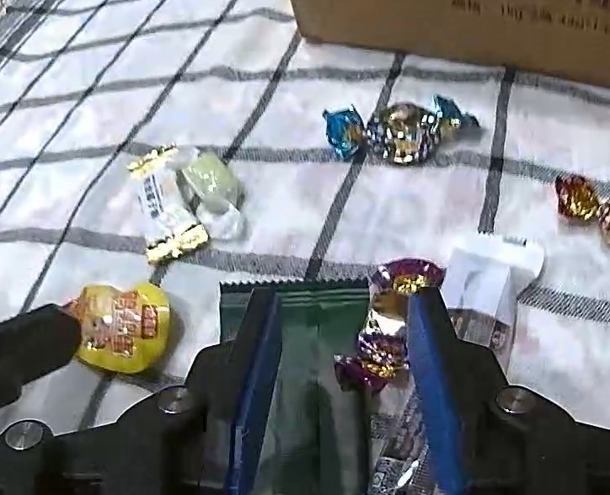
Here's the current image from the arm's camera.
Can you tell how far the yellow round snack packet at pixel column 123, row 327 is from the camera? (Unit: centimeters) 17.7 cm
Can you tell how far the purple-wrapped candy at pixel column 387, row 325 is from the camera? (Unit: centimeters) 15.5 cm
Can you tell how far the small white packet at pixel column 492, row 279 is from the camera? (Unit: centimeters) 15.9 cm
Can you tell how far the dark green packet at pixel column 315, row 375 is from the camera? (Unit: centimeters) 15.9 cm
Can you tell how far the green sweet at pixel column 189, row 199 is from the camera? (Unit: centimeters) 21.4 cm
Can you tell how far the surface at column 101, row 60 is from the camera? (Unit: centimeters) 29.7 cm
